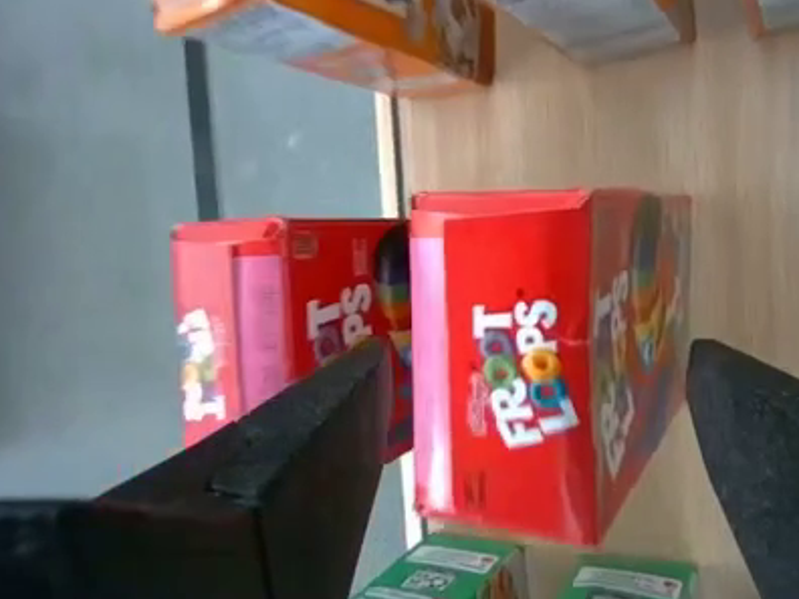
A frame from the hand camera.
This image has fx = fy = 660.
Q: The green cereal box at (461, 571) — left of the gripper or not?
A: Yes.
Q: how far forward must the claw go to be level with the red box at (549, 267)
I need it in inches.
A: Around 0.8 in.
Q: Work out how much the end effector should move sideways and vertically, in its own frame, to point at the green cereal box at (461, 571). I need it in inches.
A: Left: 0.7 in, down: 5.4 in.
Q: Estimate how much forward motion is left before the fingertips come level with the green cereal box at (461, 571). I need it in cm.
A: Around 9.0 cm.
